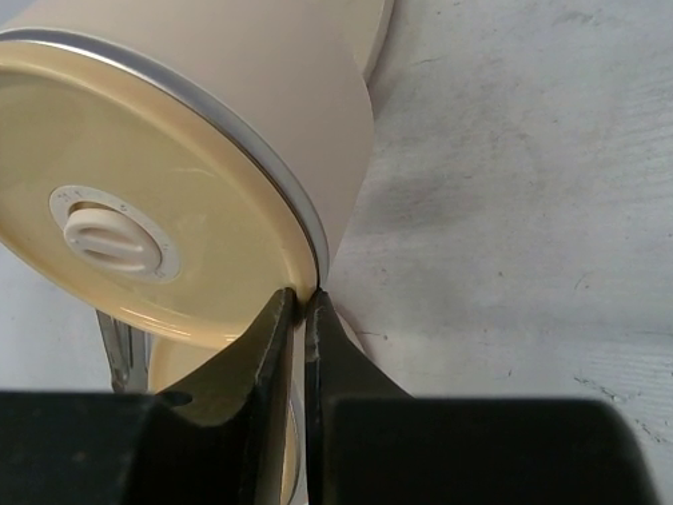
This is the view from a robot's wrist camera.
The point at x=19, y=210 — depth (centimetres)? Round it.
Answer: That's 16 centimetres.
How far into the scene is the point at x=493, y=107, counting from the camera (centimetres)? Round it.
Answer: That's 23 centimetres.
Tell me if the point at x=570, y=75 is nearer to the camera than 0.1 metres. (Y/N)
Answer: N
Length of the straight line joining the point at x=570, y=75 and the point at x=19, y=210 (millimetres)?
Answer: 204 millimetres or so.
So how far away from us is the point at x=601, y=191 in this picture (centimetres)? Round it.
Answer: Around 20 centimetres.
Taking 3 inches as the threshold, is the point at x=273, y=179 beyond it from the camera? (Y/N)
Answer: Y
